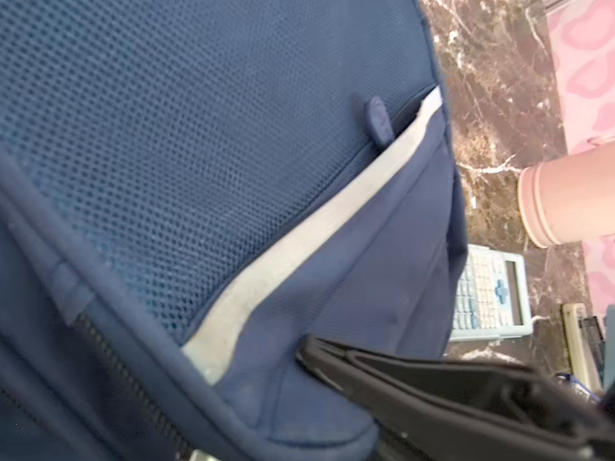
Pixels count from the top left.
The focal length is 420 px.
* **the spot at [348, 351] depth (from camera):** 5 in
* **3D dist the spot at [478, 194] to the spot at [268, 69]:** 16 in
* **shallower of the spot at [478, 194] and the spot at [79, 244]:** The spot at [79, 244]
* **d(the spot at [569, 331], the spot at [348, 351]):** 22 in
